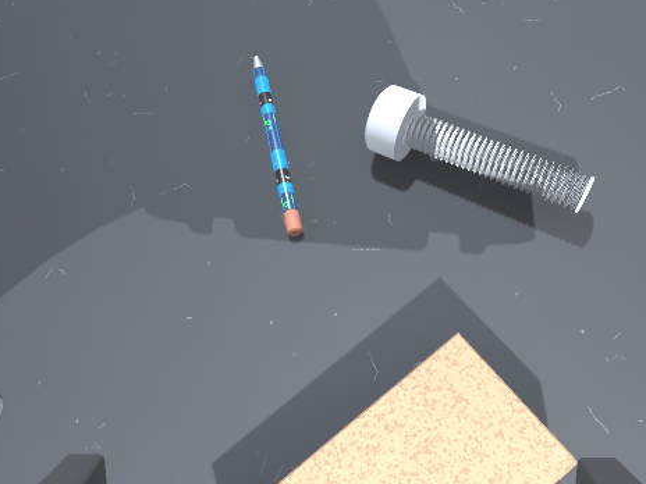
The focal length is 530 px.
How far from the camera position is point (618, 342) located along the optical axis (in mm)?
247

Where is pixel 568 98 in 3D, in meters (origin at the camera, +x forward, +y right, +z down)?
(0.303, 0.141, -0.083)

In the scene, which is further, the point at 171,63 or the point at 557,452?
the point at 171,63

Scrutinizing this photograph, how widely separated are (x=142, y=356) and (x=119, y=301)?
0.124 feet

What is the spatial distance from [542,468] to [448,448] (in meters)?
0.034

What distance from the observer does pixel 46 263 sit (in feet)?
1.063

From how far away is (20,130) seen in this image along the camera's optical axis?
37.3 cm

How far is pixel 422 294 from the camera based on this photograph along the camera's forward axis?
27.4 cm

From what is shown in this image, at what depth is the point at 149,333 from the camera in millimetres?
293

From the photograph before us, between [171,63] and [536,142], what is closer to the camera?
[536,142]

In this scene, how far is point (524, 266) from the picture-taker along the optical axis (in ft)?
0.885

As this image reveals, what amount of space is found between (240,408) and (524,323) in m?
0.147

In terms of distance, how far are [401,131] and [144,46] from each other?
21.6 cm

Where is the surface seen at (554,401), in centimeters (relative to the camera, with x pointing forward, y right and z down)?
(24.3, 10.6, 7.3)

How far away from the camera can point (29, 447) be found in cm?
28.0

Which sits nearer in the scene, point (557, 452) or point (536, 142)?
point (557, 452)

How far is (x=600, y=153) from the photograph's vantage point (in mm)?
286
